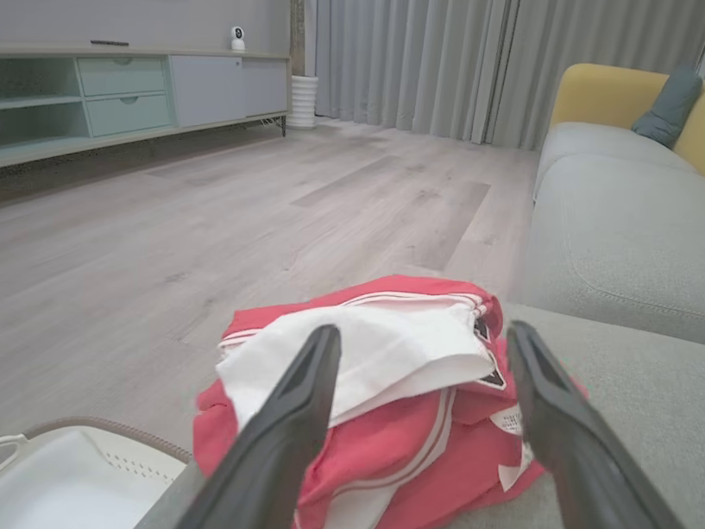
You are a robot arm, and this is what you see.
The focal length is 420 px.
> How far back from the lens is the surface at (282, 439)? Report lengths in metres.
0.07 m
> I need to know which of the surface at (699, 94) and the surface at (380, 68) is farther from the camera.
the surface at (380, 68)
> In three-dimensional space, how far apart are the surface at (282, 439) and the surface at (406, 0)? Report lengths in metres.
4.05 m
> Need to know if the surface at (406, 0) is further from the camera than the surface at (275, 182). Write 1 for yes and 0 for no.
1
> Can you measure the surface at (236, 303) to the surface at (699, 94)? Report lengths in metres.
2.23 m
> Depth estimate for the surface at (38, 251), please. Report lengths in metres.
1.36 m
